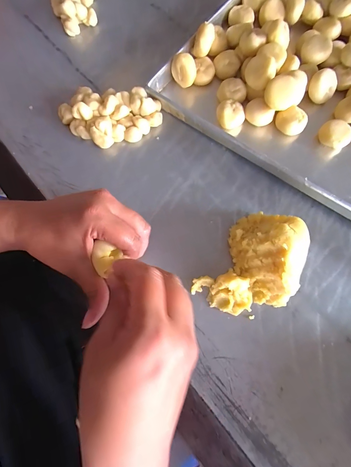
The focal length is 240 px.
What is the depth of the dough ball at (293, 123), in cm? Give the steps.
Edges: (274, 120), (308, 120)
Real size ~ 4.5 cm
Apparent size = 308 - 274 = 34 px
Depth = focal length * real size / apparent size = 240 * 4.5 / 34 = 31.8 cm
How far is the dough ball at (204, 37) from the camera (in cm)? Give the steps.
Edges: (210, 23), (197, 57)
Real size ~ 5.3 cm
Apparent size = sqrt((210 - 197)**2 + (57 - 23)**2) = 36 px
Depth = focal length * real size / apparent size = 240 * 5.3 / 36 = 35.3 cm
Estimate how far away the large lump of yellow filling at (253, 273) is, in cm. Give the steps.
Edges: (192, 280), (299, 279)
Real size ~ 11.4 cm
Apparent size = sqrt((299 - 192)**2 + (280 - 279)**2) = 107 px
Depth = focal length * real size / apparent size = 240 * 11.4 / 107 = 25.6 cm
